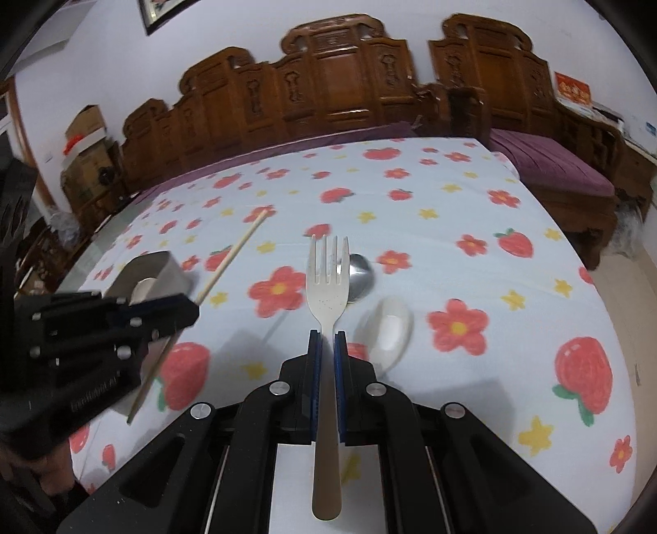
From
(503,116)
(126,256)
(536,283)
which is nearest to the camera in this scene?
(536,283)

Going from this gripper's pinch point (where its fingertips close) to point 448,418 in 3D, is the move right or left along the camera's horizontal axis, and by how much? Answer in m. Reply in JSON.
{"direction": "right", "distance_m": 0.035}

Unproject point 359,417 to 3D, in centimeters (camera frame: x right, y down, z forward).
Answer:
(1.0, 4.4, 7.0)

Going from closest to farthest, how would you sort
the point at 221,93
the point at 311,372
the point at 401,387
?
1. the point at 311,372
2. the point at 401,387
3. the point at 221,93

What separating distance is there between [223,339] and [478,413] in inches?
9.18

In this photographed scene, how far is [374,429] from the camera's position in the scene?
0.07 meters

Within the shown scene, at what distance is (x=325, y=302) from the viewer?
139mm

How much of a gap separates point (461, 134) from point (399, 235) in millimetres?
700

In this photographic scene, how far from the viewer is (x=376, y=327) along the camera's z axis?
0.674 ft

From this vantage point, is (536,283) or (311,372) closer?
(311,372)

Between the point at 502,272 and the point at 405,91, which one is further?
the point at 405,91

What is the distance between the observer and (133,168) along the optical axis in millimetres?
1406

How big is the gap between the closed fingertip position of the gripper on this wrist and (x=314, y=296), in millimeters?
30

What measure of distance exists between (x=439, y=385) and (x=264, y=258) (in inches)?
9.50

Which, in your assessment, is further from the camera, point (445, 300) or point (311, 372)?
point (445, 300)

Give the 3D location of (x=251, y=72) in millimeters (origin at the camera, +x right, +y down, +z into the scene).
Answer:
(-404, -1085, 975)

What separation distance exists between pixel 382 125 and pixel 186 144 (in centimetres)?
118.8

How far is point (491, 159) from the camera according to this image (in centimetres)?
39.2

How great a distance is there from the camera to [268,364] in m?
0.20

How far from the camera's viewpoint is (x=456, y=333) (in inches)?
7.28

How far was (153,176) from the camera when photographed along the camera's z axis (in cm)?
141.8

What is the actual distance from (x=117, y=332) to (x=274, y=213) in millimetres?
323

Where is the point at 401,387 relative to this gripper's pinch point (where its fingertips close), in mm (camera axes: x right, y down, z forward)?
(53, 44, 37)

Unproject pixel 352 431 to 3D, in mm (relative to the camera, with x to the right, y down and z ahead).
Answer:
(8, 46, 65)

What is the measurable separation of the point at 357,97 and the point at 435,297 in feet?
3.79

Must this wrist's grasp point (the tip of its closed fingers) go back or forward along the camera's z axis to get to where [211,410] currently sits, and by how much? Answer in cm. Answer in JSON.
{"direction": "back", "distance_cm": 6.4}

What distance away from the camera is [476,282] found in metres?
0.21
